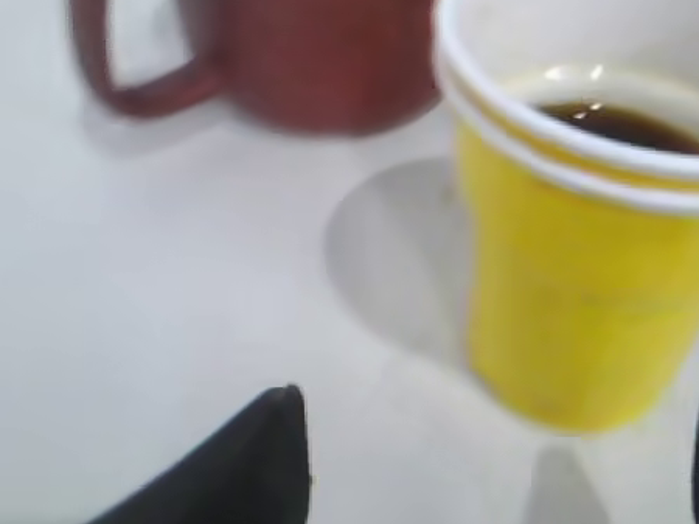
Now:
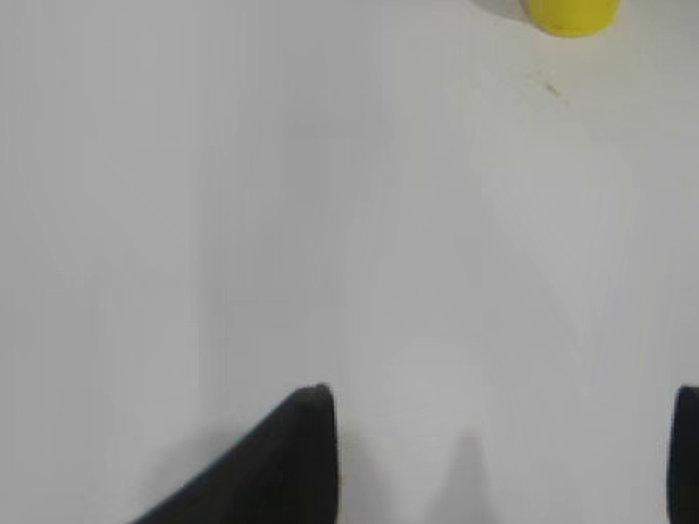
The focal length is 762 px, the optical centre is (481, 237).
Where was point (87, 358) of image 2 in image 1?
out of view
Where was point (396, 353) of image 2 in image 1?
out of view
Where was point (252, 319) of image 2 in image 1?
out of view
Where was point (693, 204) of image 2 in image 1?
out of view
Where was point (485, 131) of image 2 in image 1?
out of view
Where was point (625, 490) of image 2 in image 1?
out of view
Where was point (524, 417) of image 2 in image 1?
out of view
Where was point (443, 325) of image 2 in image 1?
out of view
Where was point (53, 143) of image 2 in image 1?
out of view
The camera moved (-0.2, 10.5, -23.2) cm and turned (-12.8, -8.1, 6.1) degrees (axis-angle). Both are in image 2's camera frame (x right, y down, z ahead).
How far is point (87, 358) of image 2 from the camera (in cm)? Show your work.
In image 1: out of view, so can't triangulate
Depth ≈ 30.9 cm
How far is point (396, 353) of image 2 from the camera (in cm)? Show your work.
In image 1: out of view, so can't triangulate
Depth ≈ 29.6 cm
